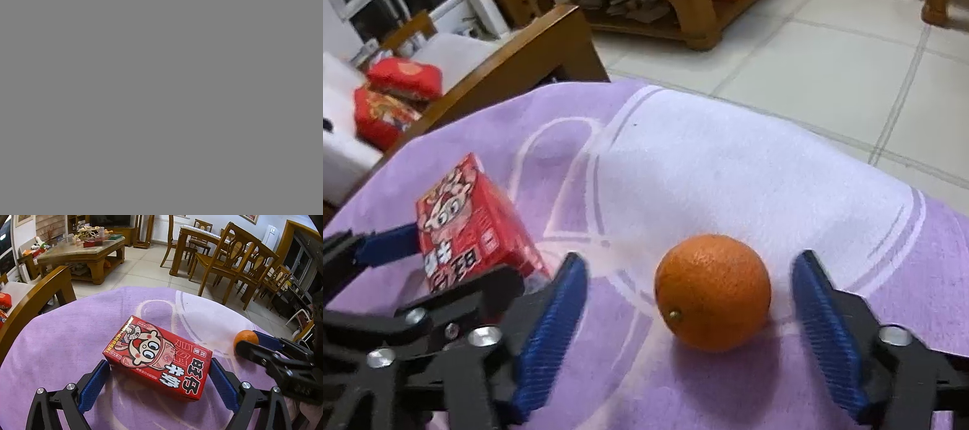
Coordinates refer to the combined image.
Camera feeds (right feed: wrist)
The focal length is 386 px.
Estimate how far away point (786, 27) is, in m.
1.598
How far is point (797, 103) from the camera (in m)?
1.260
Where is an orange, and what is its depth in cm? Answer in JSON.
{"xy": [713, 292], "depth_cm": 10.5}
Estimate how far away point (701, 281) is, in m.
0.107
